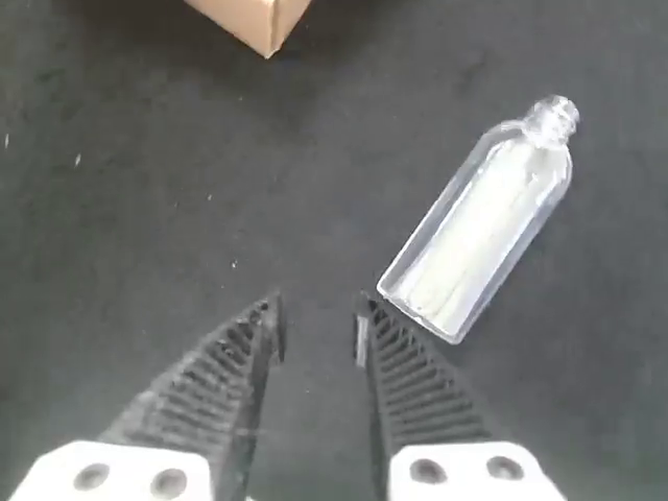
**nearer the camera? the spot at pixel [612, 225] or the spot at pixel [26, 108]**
spot at pixel [26, 108]

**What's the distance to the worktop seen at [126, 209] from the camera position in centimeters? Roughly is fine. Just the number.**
22

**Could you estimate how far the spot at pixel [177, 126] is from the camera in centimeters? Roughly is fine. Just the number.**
22

